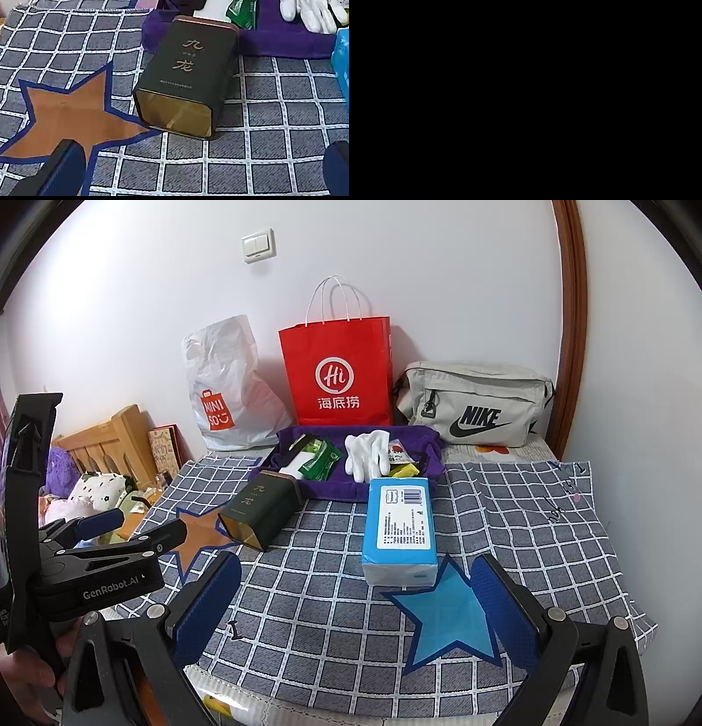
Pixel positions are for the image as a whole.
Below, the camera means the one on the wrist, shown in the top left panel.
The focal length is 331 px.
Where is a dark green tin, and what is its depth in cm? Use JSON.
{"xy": [188, 76], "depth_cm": 31.6}
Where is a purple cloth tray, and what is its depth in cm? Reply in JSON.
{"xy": [264, 46], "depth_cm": 41.0}
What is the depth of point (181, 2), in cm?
48.4
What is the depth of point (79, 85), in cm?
38.7
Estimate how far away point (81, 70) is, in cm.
40.8
